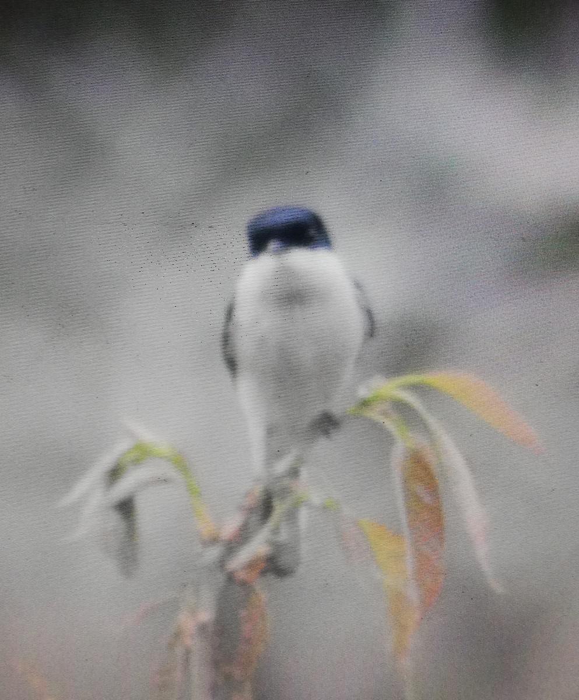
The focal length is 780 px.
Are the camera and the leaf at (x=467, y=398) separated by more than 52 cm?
No.
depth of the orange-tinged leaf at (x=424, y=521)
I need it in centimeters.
It's roughly 22.6 cm from the lens.
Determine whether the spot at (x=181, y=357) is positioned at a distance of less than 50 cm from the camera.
Yes.
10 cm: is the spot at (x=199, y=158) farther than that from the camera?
Yes.
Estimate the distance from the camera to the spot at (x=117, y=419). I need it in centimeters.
Maybe 22.6 cm.
